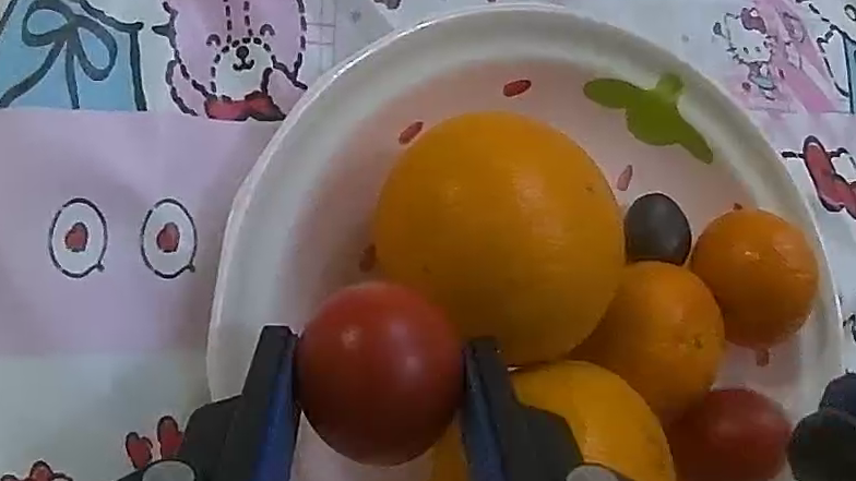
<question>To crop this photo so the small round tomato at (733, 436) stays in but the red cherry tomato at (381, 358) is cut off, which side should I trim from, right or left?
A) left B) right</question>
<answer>A</answer>
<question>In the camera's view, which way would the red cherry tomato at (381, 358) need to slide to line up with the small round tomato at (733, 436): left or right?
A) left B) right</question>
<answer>B</answer>
